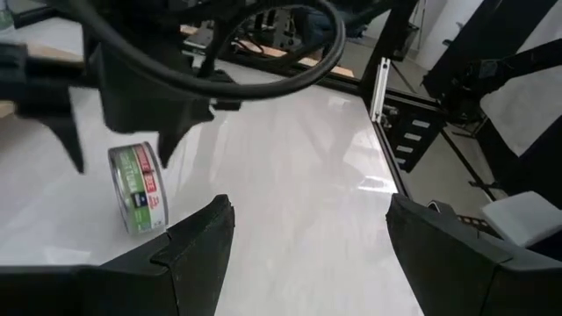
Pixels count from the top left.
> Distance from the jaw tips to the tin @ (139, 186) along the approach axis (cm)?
about 11.6 cm
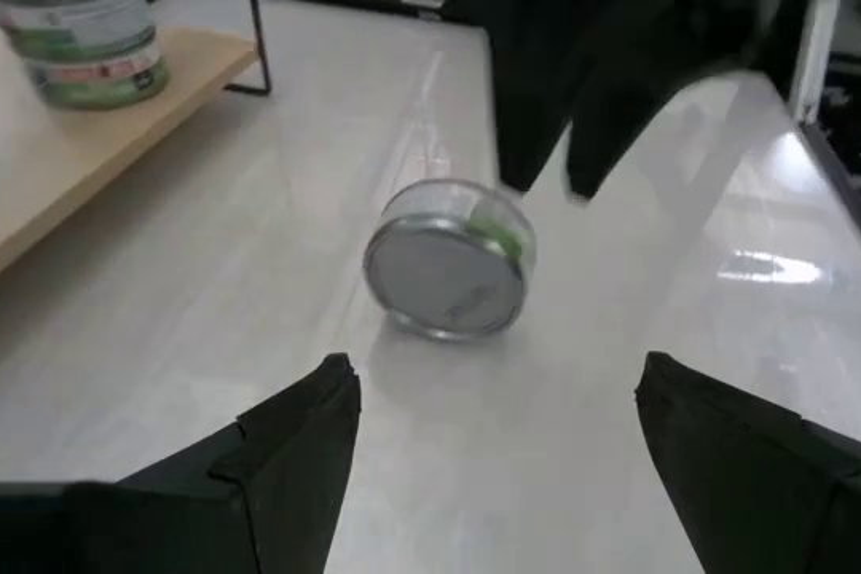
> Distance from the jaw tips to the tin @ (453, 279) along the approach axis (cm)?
about 14.5 cm
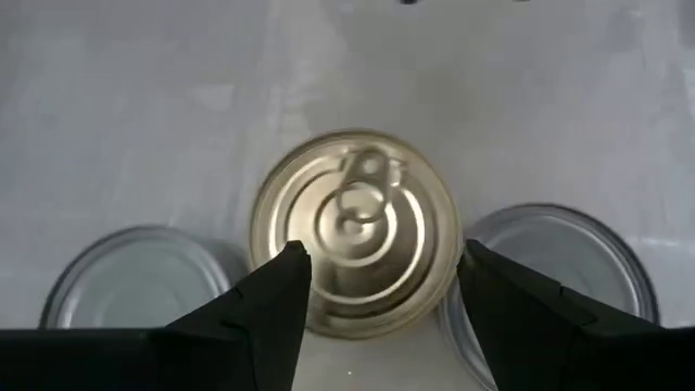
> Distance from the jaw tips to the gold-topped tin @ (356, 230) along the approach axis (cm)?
about 4.0 cm
